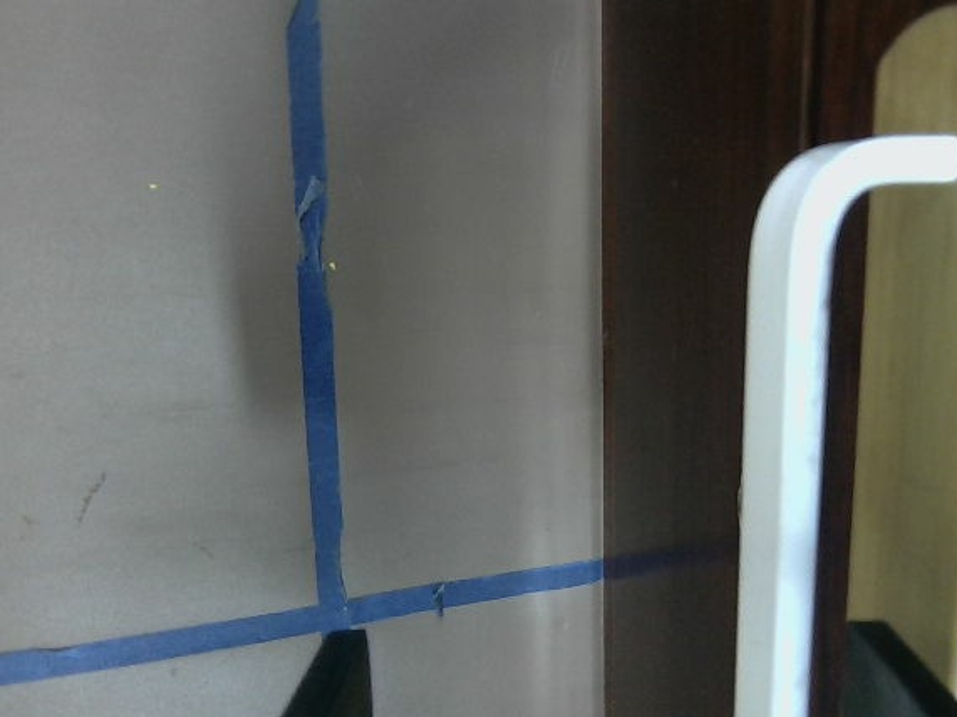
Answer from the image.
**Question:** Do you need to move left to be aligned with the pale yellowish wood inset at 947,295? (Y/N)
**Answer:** N

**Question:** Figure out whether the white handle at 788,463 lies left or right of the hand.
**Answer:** right

